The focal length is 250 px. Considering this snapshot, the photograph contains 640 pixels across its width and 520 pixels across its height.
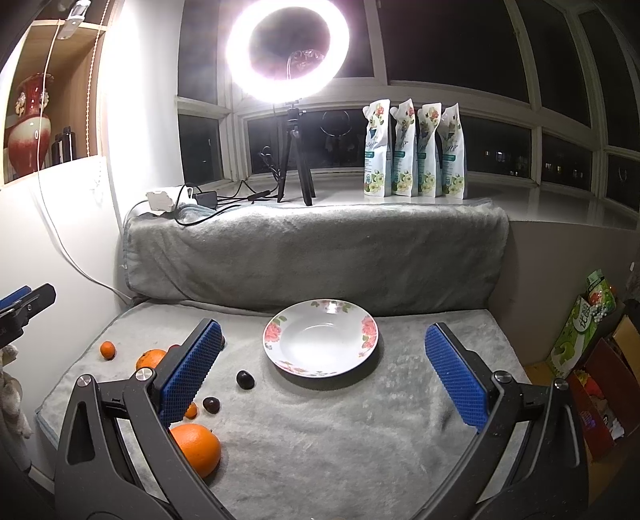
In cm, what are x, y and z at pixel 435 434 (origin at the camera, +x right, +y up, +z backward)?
(13.3, -21.2, -20.7)

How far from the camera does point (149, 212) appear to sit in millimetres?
535

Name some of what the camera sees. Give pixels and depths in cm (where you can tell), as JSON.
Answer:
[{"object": "tripod", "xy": [294, 123], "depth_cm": 46.0}, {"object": "empty floral plate", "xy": [320, 337], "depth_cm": 39.8}, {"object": "blanket", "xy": [311, 248], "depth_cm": 40.8}, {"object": "orange", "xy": [195, 448]}]

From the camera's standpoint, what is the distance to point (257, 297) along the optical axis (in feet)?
1.502

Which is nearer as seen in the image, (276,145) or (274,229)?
(274,229)

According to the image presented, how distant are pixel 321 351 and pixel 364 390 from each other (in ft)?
0.325

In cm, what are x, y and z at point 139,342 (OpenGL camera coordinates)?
(-37.2, -18.3, -37.8)

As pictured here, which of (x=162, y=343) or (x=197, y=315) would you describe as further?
(x=197, y=315)

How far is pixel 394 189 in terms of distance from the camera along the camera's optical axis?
0.554 m

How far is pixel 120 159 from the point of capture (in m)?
0.442

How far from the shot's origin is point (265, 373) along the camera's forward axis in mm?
333

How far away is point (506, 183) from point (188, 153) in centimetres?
152.7

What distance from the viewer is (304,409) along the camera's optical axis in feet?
0.892

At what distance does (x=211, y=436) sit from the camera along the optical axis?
193 mm

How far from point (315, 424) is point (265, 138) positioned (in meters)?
1.205

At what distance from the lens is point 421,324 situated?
0.404 meters

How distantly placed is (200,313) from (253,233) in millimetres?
226

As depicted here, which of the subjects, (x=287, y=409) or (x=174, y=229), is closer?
(x=287, y=409)
